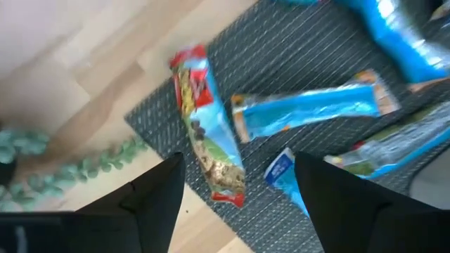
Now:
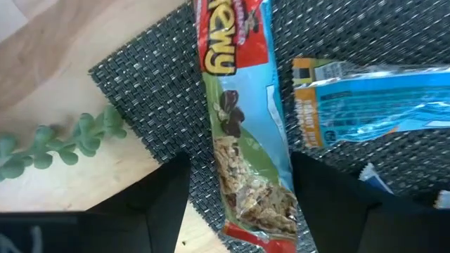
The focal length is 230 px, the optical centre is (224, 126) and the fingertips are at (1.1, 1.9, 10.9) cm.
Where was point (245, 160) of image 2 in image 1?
[209, 152]
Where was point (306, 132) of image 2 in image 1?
[241, 134]
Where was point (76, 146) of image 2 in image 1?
[122, 159]
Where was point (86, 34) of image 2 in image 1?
[121, 99]
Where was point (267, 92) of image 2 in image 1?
[217, 116]
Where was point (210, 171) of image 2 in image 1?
[196, 164]
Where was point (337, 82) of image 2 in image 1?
[252, 107]
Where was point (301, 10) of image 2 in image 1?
[231, 72]
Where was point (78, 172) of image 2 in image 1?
[123, 174]
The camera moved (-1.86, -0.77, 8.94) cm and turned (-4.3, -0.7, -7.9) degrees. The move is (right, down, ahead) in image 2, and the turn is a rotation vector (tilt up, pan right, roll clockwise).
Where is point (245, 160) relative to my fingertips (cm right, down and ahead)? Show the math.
In image 1: (209, 152)
Lens distortion: small
With the camera's turn undone = (209, 152) rotated by (4.3, 0.7, 7.9) degrees = (210, 133)
Disparity in x = 210 - 245 = -35 px
Pixels from centre = 210 - 224 = -14 px
Depth = (focal length * move right - pixels from centre * move ahead) / disparity = (230 * (-1.86) - (-14) * 8.94) / (-35) = (-427.8 - (-125.16)) / (-35) = -302.64 / (-35) = 8.6 cm
Right of the camera = (x - centre x) * depth / focal length = (245 - 224) * 8.6 / 230 = 0.8 cm
Down from the camera = (y - centre y) * depth / focal length = (160 - 126) * 8.6 / 230 = 1.3 cm
From the fingertips = (right, down, depth) - fingertips = (0.8, 1.3, 8.6) - (1.1, 1.9, 10.9) = (-0.3, -0.6, -2.3) cm
Would closing now pinch that exact spot? maybe
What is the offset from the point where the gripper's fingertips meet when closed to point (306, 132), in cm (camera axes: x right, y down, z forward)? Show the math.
In image 1: (241, 134)
Lens distortion: small
With the camera's turn undone = (241, 134) rotated by (4.3, 0.7, 7.9) degrees = (244, 119)
Disparity in x = 244 - 306 = -62 px
Pixels from centre = 244 - 224 = 20 px
Depth = (focal length * move right - pixels from centre * move ahead) / disparity = (230 * (-1.86) - 20 * 8.94) / (-62) = (-427.8 - 178.8) / (-62) = -606.6 / (-62) = 9.8 cm
Right of the camera = (x - centre x) * depth / focal length = (306 - 224) * 9.8 / 230 = 3.5 cm
Down from the camera = (y - centre y) * depth / focal length = (132 - 126) * 9.8 / 230 = 0.3 cm
From the fingertips = (right, down, depth) - fingertips = (3.5, 0.3, 9.8) - (1.1, 1.9, 10.9) = (2.4, -1.6, -1.1) cm
Would closing now pinch that exact spot? no
